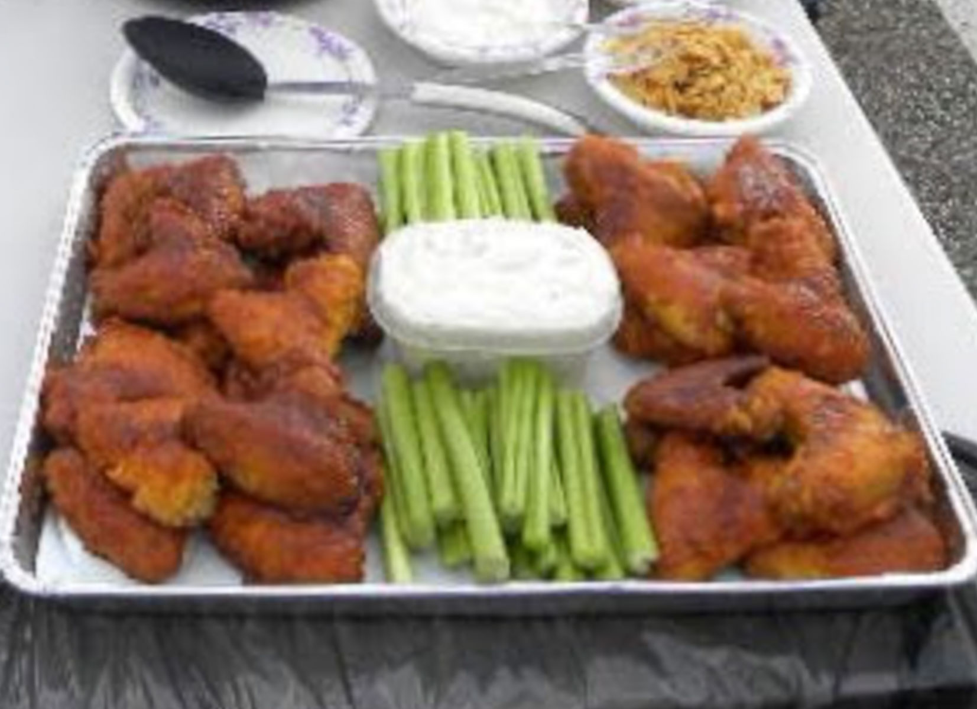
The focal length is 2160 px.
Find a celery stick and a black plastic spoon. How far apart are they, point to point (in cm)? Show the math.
Celery stick: at (469, 480), depth ≈ 112.5 cm
Black plastic spoon: at (251, 82), depth ≈ 141.6 cm
Difference across the image ≈ 28.4 cm
Depth difference = 141.6 - 112.5 = 29.1 cm
Straight-line distance = √(difference across the image² + depth difference²) = √(28.4² + 29.1²) = 40.7 cm
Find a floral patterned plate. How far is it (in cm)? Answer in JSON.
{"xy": [263, 117], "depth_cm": 142.5}
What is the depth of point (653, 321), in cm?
123.3
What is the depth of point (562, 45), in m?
1.50
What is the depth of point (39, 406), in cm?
114.4
